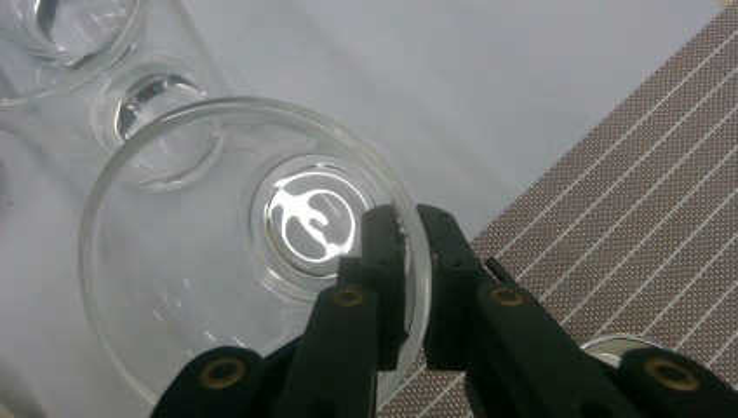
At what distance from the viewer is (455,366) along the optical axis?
0.079m

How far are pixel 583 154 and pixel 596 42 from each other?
6.1cm

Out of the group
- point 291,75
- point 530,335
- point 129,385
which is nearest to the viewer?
point 530,335

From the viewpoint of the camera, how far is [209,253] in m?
0.166

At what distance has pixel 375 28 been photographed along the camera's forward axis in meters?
0.192

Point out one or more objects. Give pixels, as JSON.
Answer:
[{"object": "clear glass", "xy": [209, 288]}]

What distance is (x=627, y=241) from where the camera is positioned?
0.166 m

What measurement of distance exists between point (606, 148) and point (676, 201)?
0.124ft

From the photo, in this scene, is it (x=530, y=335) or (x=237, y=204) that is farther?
(x=237, y=204)

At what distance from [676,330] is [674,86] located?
11.5cm

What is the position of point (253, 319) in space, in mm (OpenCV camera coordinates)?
(-48, 46, 156)

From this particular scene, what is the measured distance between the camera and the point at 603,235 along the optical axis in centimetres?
16.7

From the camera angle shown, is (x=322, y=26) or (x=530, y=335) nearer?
(x=530, y=335)

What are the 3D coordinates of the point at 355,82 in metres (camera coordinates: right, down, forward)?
(-0.006, -0.062, 0.185)

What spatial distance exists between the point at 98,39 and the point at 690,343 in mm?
302

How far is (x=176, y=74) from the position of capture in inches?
7.20

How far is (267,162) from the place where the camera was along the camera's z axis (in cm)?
17.0

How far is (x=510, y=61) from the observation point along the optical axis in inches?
7.36
